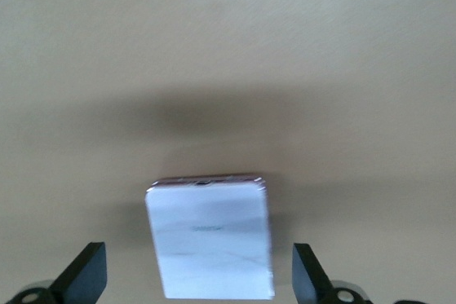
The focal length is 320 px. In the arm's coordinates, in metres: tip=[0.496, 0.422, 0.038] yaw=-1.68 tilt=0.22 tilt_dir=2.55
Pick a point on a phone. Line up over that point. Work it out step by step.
Phone: at (210, 238)
Spot straight below the gripper: (204, 230)
Gap right in the picture ~ 0.003 m
Gap up in the picture ~ -0.006 m
Picture right, in the arm's axes = (cos(yaw), sin(yaw)) = (cos(-1.68), sin(-1.68)) = (-0.109, -0.994)
Picture up, in the arm's axes = (-sin(yaw), cos(yaw)) = (0.994, -0.109)
Move = gap right * picture right + gap up * picture up = 0.003 * (-0.109, -0.994) + (-0.006) * (0.994, -0.109) = (-0.006, -0.002) m
Target = tip + move = (0.496, 0.422) + (-0.006, -0.002) = (0.490, 0.420) m
Length of the move = sqrt((-0.006)**2 + (-0.002)**2) = 0.006 m
Already lined up (within 0.02 m)? 0.006 < 0.02, so yes
